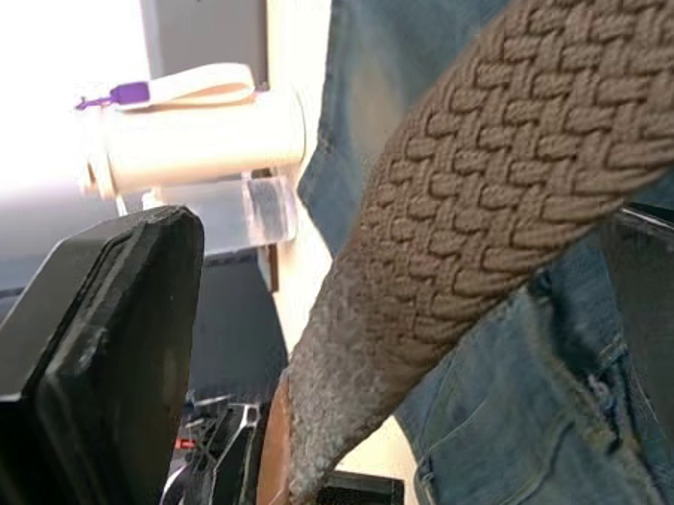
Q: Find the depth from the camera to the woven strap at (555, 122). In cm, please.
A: 6.4
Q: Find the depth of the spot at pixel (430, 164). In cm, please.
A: 7.2
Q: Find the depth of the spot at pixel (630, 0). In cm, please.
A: 5.9
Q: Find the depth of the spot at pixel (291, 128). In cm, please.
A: 50.6
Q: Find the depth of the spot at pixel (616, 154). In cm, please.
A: 6.1
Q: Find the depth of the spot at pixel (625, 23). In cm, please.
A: 5.9
